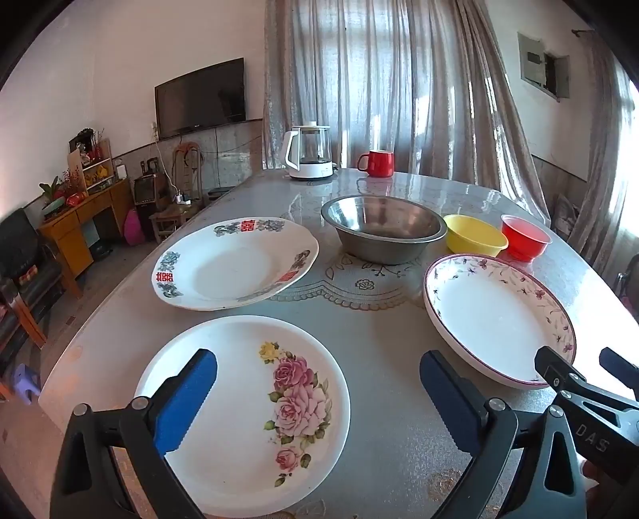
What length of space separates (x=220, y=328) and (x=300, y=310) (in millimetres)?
83

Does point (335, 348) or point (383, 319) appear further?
point (383, 319)

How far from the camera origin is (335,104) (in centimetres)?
149.0

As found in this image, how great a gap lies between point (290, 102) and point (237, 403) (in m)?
1.982

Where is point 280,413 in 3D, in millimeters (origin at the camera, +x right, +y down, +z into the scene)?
(-25, 90, 144)

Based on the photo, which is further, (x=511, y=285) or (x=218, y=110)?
(x=218, y=110)

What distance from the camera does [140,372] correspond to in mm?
164

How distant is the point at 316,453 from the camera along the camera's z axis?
11.5 centimetres

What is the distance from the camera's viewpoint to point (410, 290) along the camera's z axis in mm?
255

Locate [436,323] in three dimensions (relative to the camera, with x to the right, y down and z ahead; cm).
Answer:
(9.5, 3.6, 17.7)

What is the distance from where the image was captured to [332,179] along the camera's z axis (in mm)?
675

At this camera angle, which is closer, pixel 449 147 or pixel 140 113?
pixel 449 147

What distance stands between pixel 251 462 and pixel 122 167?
317.0 centimetres

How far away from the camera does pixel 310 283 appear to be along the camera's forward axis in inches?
10.60

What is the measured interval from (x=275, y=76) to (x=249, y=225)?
1.826 metres

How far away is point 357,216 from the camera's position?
13.72 inches

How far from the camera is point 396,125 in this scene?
151.0 cm

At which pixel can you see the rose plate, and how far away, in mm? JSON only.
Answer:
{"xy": [248, 407], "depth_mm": 148}
